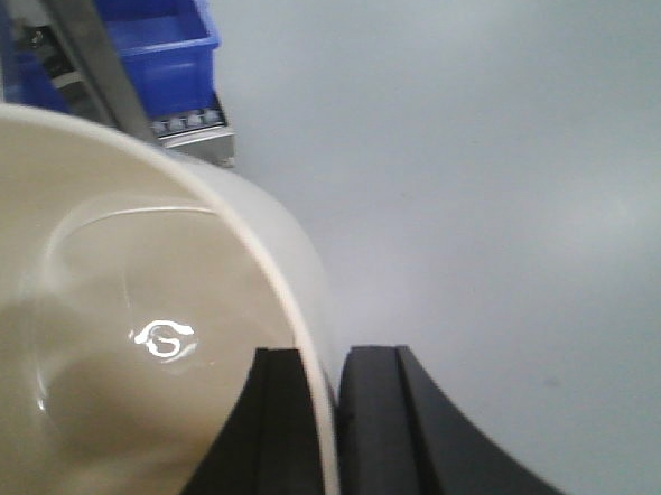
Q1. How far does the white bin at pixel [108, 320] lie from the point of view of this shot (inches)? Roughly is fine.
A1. 7

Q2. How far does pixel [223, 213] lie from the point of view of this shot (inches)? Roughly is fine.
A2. 4

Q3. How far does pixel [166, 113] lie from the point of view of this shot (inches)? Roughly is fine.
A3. 46

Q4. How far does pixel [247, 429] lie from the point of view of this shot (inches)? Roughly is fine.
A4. 4

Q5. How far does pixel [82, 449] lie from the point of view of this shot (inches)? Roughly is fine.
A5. 7

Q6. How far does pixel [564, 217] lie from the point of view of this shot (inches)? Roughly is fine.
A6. 51

